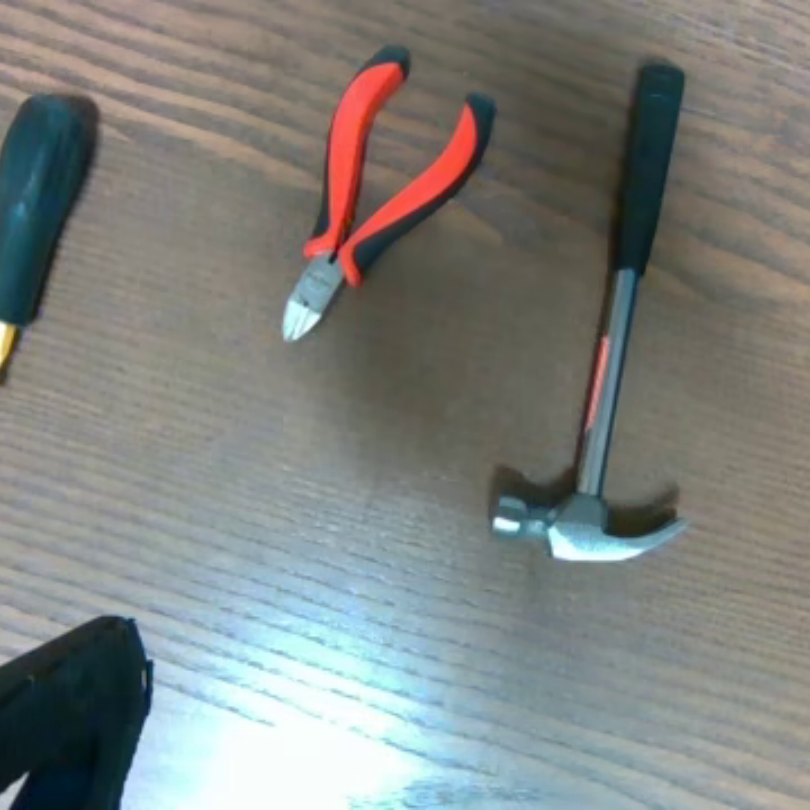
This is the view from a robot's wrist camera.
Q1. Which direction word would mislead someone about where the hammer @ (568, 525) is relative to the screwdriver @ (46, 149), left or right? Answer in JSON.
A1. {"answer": "left"}

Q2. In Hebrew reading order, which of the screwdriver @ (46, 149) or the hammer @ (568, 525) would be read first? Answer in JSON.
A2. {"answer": "the hammer"}

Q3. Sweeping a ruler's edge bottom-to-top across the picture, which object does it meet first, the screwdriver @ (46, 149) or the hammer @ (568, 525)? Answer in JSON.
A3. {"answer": "the hammer"}

